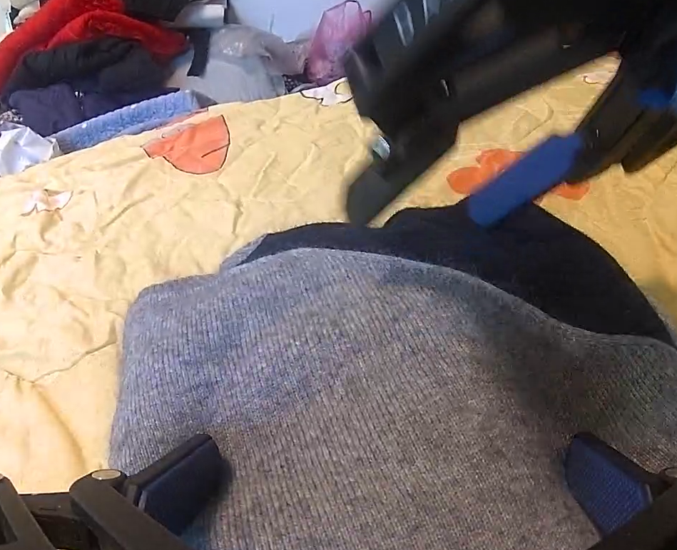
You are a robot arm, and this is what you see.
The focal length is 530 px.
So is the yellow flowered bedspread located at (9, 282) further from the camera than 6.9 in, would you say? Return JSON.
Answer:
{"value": true}
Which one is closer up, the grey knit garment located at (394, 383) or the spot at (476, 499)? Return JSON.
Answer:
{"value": "spot at (476, 499)"}
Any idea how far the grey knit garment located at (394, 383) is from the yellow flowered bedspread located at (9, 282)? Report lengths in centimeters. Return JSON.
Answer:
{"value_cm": 32.9}
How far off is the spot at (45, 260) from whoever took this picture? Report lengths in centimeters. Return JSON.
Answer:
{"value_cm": 36.1}
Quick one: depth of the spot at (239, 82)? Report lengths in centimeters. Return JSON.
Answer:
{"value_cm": 166.4}
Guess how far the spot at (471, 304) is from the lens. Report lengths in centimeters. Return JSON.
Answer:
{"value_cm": 16.2}
